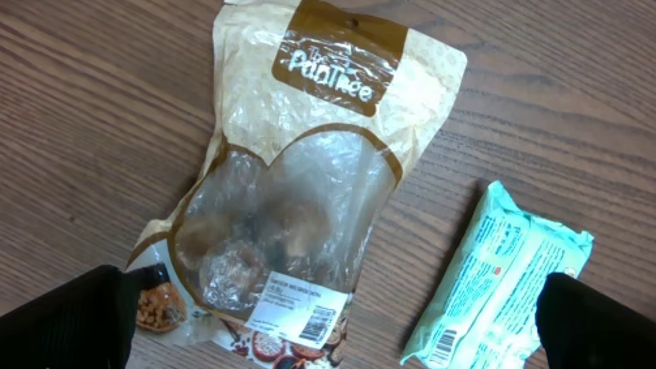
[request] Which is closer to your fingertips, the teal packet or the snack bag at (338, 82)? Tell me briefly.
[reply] The snack bag is the closer one.
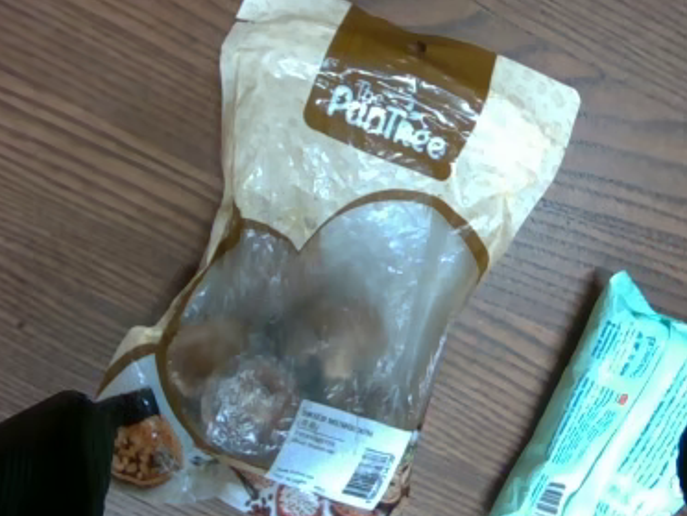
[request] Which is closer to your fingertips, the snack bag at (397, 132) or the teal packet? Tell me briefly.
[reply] The snack bag is the closer one.
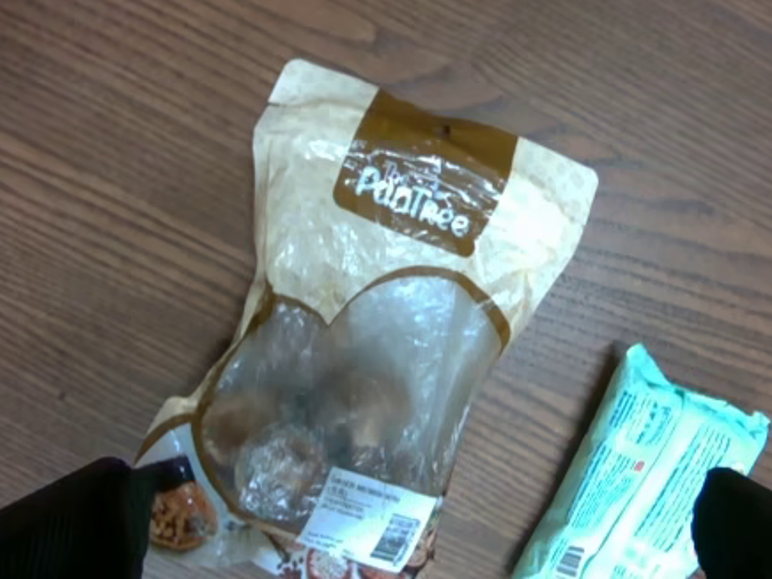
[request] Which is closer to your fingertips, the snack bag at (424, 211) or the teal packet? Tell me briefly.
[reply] The snack bag is the closer one.
